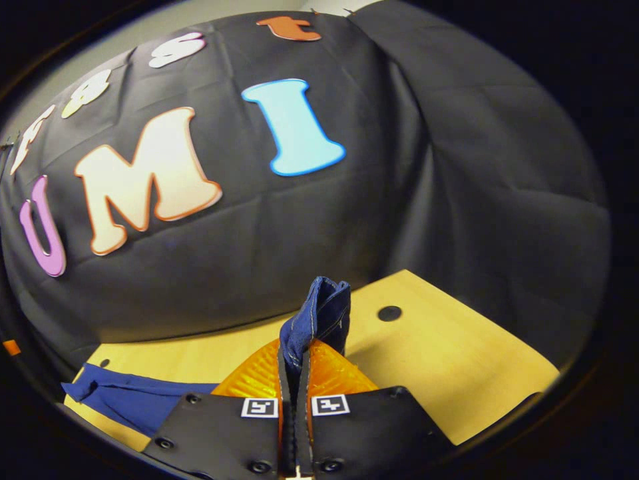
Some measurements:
How much distance separates the camera from pixel [270, 85]?
A) 629 millimeters B) 381 millimeters
B
Next: pixel [432, 177] or pixel [249, 395], which is closer to the camera?
A) pixel [432, 177] B) pixel [249, 395]
B
Find the depth of pixel [295, 161].
A) 424 millimeters B) 258 millimeters C) 696 millimeters
A
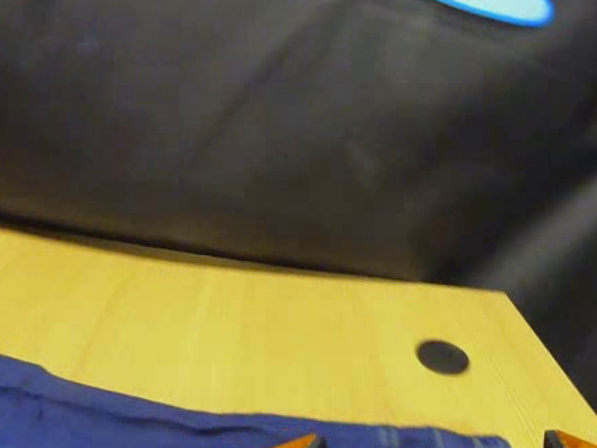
How much distance separates the camera from pixel [516, 416]?
A) 202 millimeters B) 444 millimeters C) 299 millimeters
C
Find the depth of pixel [533, 65].
A) 179 millimeters B) 385 millimeters C) 830 millimeters
B
